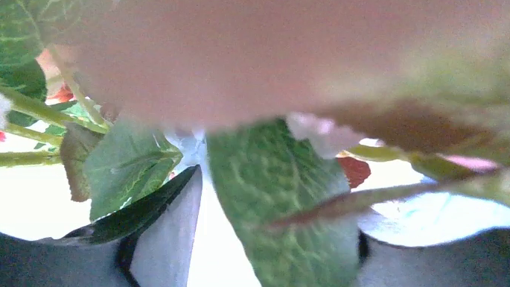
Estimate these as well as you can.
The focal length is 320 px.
Input: Does the big leaf located at 284,171 lie on the left-hand or right-hand side of the gripper?
Output: right
